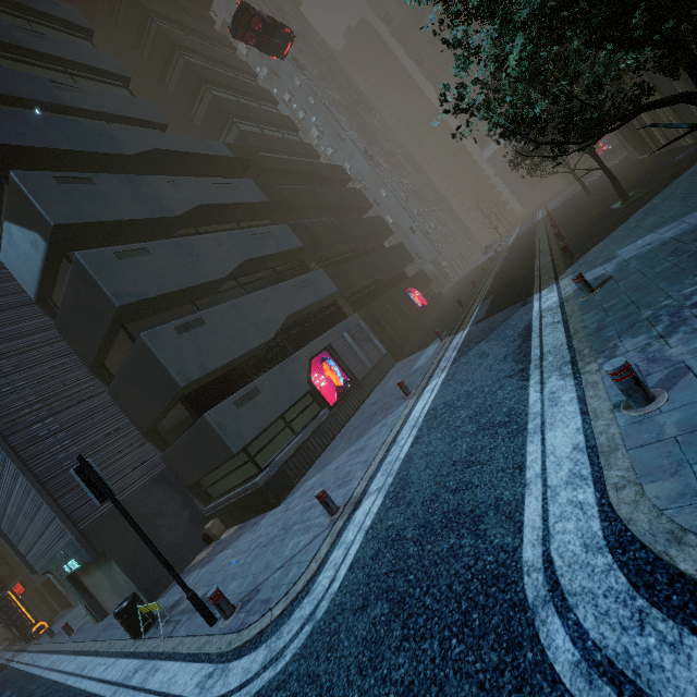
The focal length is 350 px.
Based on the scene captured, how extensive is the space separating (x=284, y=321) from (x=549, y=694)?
1448 centimetres

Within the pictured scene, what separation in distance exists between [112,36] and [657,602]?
39.2 m

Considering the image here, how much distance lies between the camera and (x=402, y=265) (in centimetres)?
2817

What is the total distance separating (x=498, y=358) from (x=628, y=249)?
4367 millimetres

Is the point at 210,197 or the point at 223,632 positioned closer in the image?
the point at 223,632

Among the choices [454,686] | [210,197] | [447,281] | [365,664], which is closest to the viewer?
[454,686]

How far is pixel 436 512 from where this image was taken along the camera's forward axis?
15.9 feet

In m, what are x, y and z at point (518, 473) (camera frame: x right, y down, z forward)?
(2.15, 1.57, 4.39)

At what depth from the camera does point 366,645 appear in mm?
3674

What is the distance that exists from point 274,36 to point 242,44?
34453mm

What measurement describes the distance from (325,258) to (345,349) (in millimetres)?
9235

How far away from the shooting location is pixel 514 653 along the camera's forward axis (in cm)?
264

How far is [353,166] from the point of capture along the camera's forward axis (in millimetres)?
45562

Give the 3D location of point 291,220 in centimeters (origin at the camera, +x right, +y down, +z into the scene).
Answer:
(-372, -832, 2267)

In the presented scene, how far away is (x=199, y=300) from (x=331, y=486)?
9314 millimetres

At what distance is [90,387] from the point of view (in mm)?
12336

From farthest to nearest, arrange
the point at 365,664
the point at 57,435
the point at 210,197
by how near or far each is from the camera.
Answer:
the point at 210,197 → the point at 57,435 → the point at 365,664

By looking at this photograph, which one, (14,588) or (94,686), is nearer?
(94,686)

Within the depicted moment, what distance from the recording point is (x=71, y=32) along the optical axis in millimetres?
17062

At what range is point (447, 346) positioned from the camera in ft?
45.5

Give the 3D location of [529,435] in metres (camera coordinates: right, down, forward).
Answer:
(2.56, 1.22, 4.93)

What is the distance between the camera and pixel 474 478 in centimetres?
493

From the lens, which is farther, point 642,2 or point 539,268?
point 539,268
